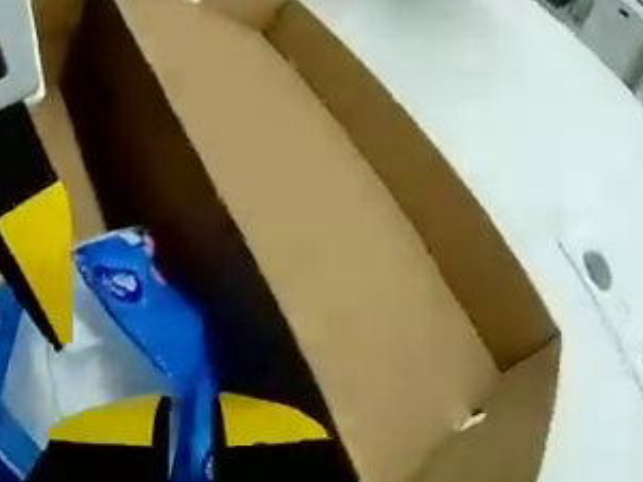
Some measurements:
What's the range from the camera to the surface at column 108, row 142?
A. 0.216 m
B. 0.117 m

A

How far are the surface at column 108, row 142 and the surface at column 365, row 324 from each other?
A. 0.231 m
B. 0.164 m

B

Depth-wise, which is further back, the surface at column 219, row 313 or the surface at column 363, row 5?
A. the surface at column 219, row 313
B. the surface at column 363, row 5

B

If I drew a straight line from the surface at column 219, row 335 to the surface at column 245, row 3, how long would it be?
A. 1.207 m
B. 0.549 m
C. 0.250 m

C

The surface at column 365, row 324 is how far from the camera?
A. 0.092 m
B. 0.150 m

B

the depth at the surface at column 219, row 335?
A. 0.072 m
B. 0.149 m

B

Would the surface at column 245, row 3 be more than 0.15 m from the camera in this shot?
A. Yes
B. No

A

